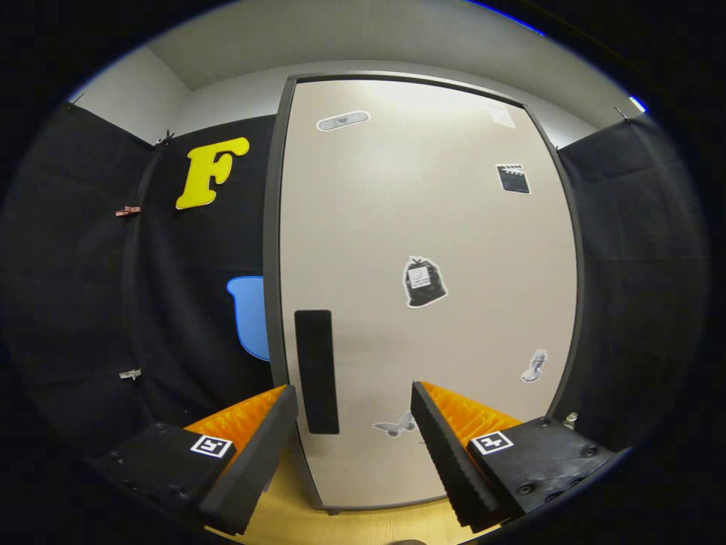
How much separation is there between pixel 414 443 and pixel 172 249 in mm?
903

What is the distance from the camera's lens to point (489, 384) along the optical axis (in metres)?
0.217

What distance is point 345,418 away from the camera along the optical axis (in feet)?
0.673

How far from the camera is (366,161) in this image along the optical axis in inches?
8.84

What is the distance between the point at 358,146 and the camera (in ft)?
0.740

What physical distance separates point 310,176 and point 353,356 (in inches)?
7.84

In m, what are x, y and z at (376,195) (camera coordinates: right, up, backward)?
(0.013, 0.083, -0.222)

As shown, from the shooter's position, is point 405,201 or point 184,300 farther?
point 184,300

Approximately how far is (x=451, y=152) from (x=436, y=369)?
258mm

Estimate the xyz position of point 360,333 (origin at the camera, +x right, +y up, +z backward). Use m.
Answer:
(-0.002, -0.062, -0.213)

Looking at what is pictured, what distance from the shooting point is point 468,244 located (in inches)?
8.78

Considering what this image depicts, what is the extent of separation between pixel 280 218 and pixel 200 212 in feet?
2.196

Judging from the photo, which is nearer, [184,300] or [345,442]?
[345,442]

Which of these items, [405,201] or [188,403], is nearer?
[405,201]

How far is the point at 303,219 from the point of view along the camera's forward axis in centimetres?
21.9

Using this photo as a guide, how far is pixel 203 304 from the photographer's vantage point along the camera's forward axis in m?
0.662

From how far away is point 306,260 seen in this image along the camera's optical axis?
0.710ft

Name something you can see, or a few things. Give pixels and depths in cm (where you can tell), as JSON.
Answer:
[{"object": "pale oval sticker", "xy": [342, 120], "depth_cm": 22.7}, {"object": "light wooden floor", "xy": [288, 518]}, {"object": "butterfly sticker", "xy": [396, 427], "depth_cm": 20.7}, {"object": "dark bag-shaped sticker", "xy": [425, 283], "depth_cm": 21.9}, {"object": "clapperboard sticker", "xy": [513, 179], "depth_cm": 22.9}, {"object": "small grey figure sticker", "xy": [534, 365], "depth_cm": 22.1}]
